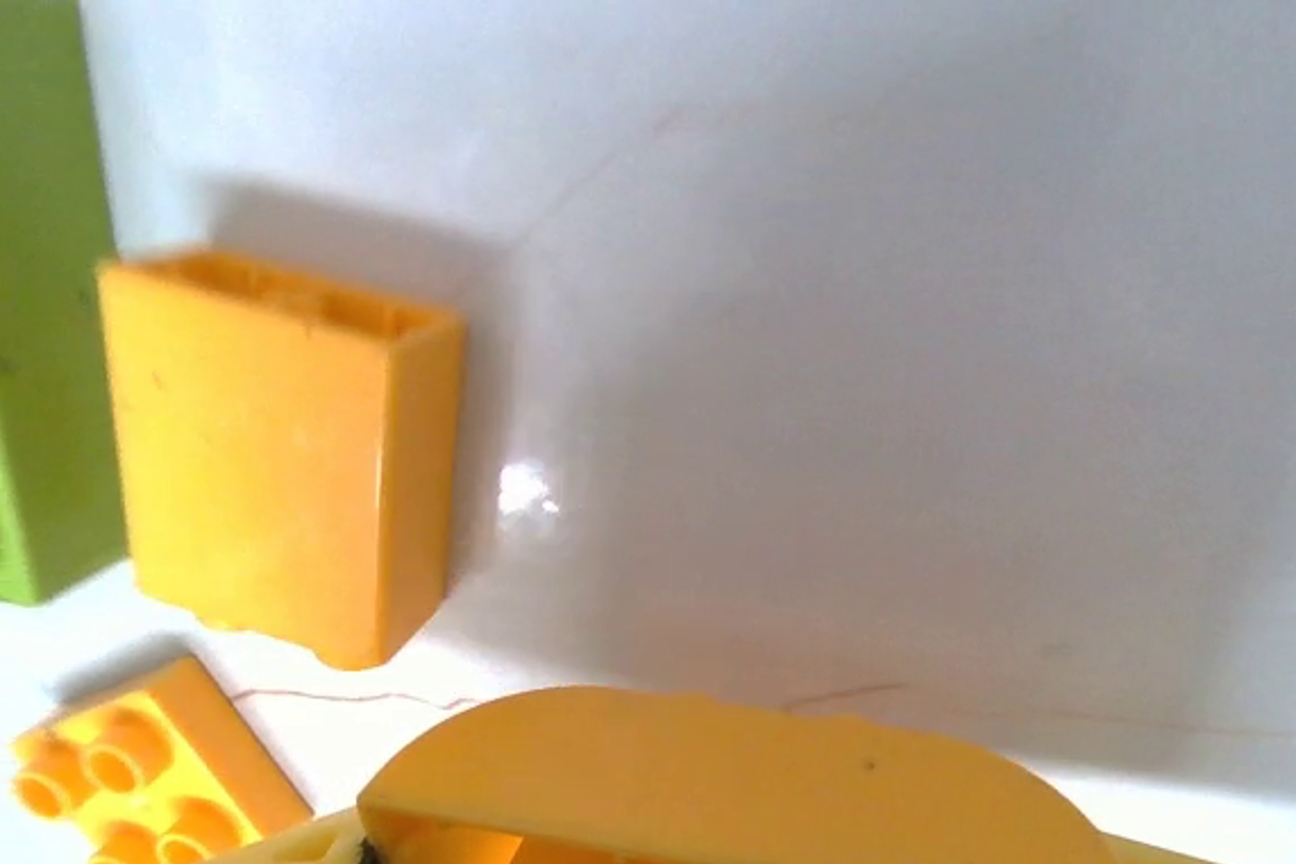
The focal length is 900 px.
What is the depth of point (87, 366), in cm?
9.9
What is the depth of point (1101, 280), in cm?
8.1
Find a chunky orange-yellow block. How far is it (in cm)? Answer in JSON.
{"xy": [287, 397], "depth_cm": 8.6}
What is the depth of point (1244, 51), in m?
0.072
